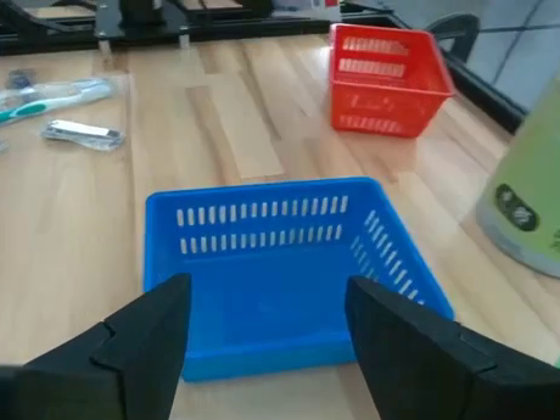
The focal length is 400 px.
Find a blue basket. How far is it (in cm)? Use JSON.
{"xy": [270, 242], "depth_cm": 28.6}
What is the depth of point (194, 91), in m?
0.459
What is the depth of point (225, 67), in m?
0.506
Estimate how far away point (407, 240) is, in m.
0.231
